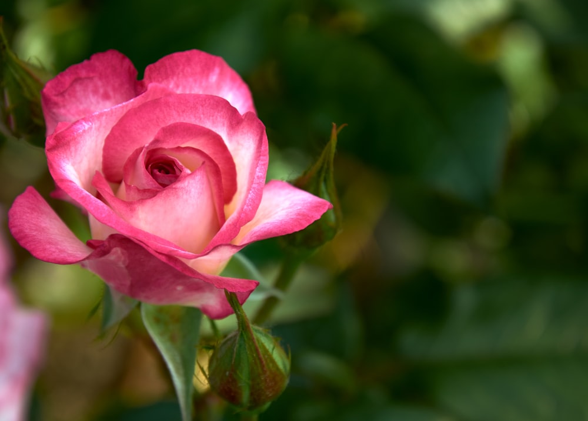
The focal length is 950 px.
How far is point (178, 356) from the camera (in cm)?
24.5
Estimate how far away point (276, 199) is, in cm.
23.8
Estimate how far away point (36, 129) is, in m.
0.266
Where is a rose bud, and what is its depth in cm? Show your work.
Pixel: (322, 190)
Edge pixels: (311, 248), (334, 123)
Span in pixels = √((334 - 311)² + (248 - 123)²) = 127 px
Physical span ≈ 3.4 cm
Distance = focal length · physical span / span in pixels = 950 · 3.4 / 127 = 25.4 cm
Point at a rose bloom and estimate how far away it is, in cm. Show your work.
Pixel: (159, 177)
Edge pixels: (42, 97), (263, 239)
Span in pixels = √((263 - 42)² + (239 - 97)²) = 263 px
Physical span ≈ 6.4 cm
Distance = focal length · physical span / span in pixels = 950 · 6.4 / 263 = 23.1 cm
